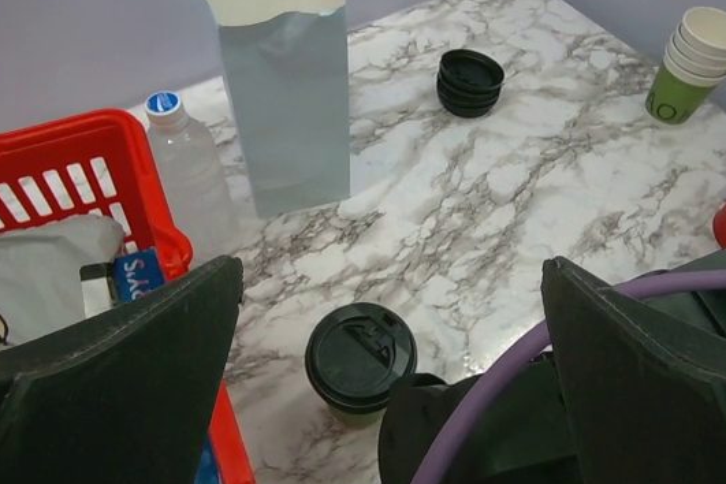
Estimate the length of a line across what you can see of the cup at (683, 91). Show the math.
Actual size ~ 7.1 cm
Edges: (654, 80), (703, 100)
Size in pixels = sqrt((703 - 654)**2 + (100 - 80)**2) = 53 px
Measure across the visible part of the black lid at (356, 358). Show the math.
Actual size ~ 8.4 cm
Edges: (325, 398), (393, 313)
Size in pixels = sqrt((393 - 325)**2 + (398 - 313)**2) = 109 px
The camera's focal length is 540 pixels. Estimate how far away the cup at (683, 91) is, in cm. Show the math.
Distance from the camera = focal length * actual size / size in pixels = 540 * 7.1 / 53 = 72.3 cm
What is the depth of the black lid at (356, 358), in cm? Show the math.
Distance from the camera = focal length * actual size / size in pixels = 540 * 8.4 / 109 = 41.6 cm
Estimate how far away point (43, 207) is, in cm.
43.7
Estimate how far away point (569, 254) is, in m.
0.643
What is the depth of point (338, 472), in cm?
47.8
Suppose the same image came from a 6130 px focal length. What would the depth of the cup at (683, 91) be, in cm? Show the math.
Distance from the camera = focal length * actual size / size in pixels = 6130 * 7.1 / 53 = 821.2 cm
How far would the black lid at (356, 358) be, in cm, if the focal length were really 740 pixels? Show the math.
Distance from the camera = focal length * actual size / size in pixels = 740 * 8.4 / 109 = 57.0 cm
